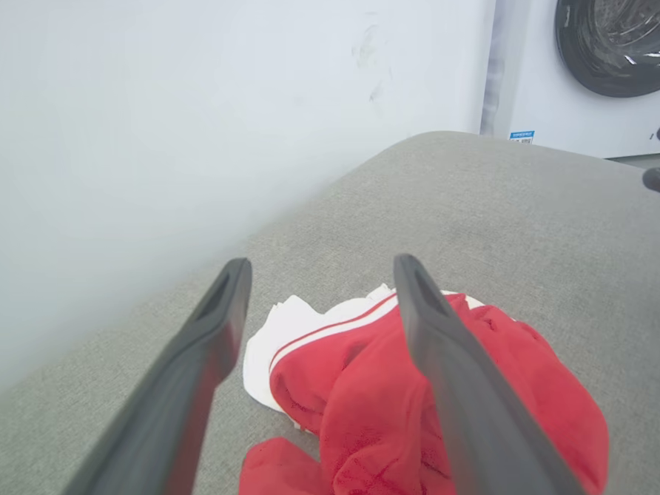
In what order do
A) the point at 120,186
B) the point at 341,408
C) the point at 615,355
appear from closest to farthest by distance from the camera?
the point at 341,408
the point at 615,355
the point at 120,186

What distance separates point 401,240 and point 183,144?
34.0 cm

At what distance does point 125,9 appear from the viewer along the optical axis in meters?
0.401

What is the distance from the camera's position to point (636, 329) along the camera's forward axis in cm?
26.4

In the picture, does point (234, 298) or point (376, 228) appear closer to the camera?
point (234, 298)

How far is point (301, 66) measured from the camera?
0.574 m

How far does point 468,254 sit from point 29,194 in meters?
0.494

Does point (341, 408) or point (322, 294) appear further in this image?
point (322, 294)

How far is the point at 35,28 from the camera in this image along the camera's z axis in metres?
0.360

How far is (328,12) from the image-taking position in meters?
0.563

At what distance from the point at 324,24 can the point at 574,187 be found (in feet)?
1.453

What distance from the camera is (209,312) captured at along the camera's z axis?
8.7cm

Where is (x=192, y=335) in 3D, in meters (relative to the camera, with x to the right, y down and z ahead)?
(-0.029, 0.019, 0.078)

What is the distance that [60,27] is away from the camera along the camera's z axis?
14.66 inches

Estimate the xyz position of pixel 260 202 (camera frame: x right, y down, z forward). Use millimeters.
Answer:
(-120, -79, 631)

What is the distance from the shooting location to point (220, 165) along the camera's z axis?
0.556 m

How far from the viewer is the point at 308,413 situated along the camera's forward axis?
0.217 meters

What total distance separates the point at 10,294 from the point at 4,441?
0.265 metres

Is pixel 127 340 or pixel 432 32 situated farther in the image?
pixel 432 32

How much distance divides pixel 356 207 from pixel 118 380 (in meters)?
0.295

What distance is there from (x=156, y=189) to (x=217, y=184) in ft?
0.293

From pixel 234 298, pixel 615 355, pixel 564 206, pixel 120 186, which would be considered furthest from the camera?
pixel 120 186

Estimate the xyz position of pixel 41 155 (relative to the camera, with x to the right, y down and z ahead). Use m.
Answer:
(-0.330, -0.106, 0.410)
